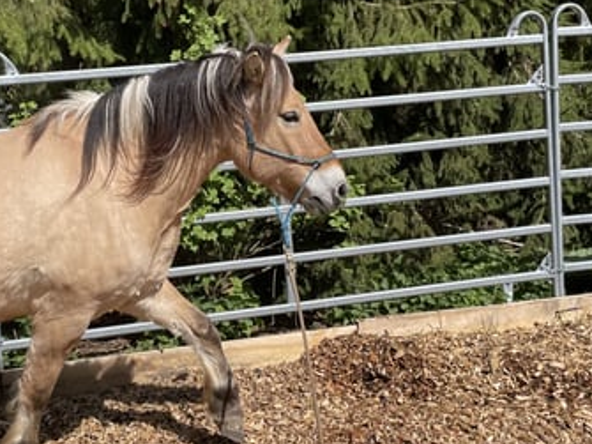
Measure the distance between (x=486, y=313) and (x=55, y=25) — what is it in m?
3.34

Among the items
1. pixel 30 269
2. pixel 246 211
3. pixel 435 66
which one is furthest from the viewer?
pixel 435 66

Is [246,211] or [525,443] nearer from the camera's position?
[525,443]

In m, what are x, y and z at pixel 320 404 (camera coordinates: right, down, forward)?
(0.11, 0.83, 4.30)

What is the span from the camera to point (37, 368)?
11.7 ft

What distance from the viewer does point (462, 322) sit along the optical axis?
5.30 m

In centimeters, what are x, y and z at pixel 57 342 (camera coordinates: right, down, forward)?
(-92, 46, 354)

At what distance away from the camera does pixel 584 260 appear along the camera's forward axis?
592 centimetres

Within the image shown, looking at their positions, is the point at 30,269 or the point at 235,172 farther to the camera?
the point at 235,172

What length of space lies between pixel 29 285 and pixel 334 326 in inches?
90.7

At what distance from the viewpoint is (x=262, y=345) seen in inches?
191

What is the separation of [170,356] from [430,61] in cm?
274

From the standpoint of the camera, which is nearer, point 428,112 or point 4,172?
point 4,172

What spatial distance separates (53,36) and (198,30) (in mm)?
1024

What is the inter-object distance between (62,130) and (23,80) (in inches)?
30.9

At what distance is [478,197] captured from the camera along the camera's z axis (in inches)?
260

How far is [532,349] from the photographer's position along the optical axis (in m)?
4.88

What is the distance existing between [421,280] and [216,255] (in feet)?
4.28

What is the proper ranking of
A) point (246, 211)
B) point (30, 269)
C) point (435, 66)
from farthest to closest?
point (435, 66) → point (246, 211) → point (30, 269)

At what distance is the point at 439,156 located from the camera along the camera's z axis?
672 cm

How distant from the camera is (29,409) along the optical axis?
11.8 ft

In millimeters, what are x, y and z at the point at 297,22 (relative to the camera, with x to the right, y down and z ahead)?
(7, -1421, 6634)

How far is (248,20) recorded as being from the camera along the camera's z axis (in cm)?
616
